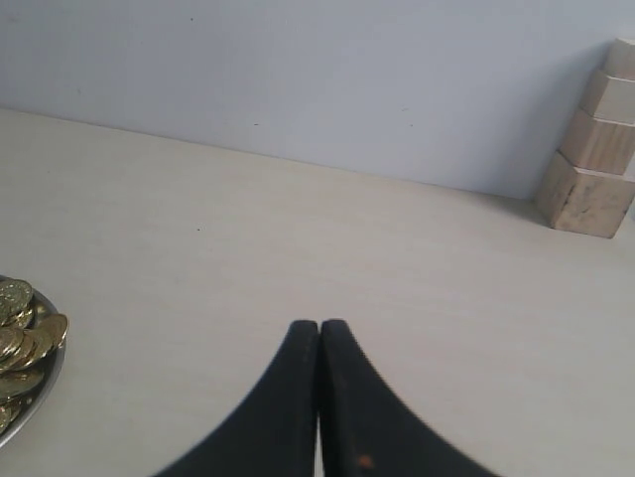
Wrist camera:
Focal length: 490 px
* **the surface at (480,178) camera range:** 66 cm.
* **range to the surface at (215,327):** 38 cm.
* **camera distance the surface at (50,75) minus the surface at (63,246):** 21 cm.
* **the surface at (365,418) distance from lens:** 7 cm.
* **farther from camera (the surface at (569,325) vs the surface at (442,222)):** The surface at (442,222).
* **range the surface at (215,327) to the surface at (569,325):** 31 cm.
